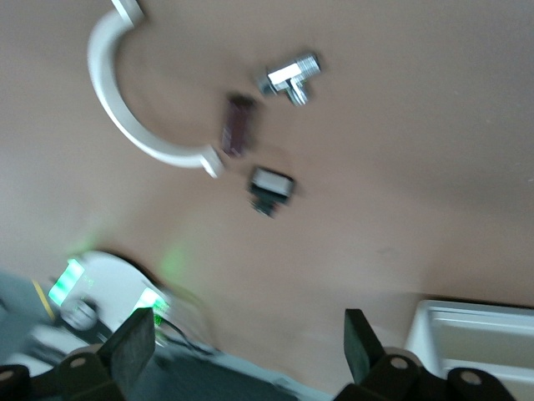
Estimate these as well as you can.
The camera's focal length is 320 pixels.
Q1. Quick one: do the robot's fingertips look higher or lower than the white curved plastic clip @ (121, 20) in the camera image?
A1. Lower

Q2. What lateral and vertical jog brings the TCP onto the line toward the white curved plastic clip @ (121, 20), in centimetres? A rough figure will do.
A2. Left 13 centimeters, then up 22 centimeters

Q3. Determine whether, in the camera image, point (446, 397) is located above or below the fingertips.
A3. Below

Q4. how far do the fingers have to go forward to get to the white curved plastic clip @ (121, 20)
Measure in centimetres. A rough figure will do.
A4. 15 centimeters

